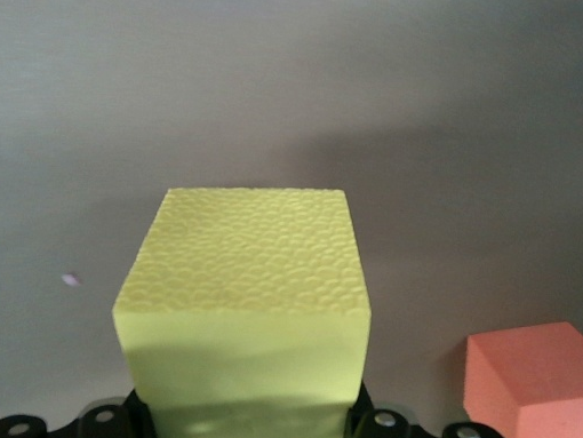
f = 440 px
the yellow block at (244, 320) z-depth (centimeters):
10.3
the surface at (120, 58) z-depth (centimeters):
20.2
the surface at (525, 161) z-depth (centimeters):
23.2
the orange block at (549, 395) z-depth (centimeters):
22.1
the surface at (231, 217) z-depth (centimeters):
13.7
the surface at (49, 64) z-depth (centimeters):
20.1
